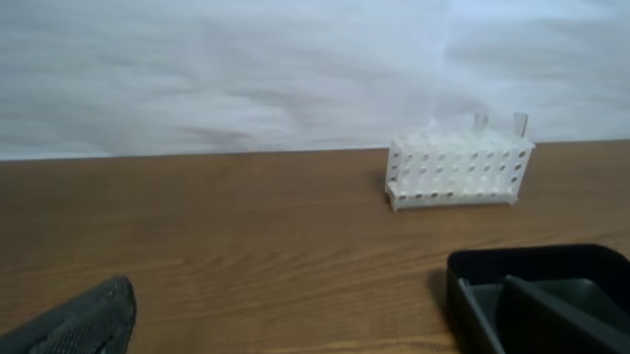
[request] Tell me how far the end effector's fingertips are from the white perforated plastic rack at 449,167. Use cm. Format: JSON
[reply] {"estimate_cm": 43.1}
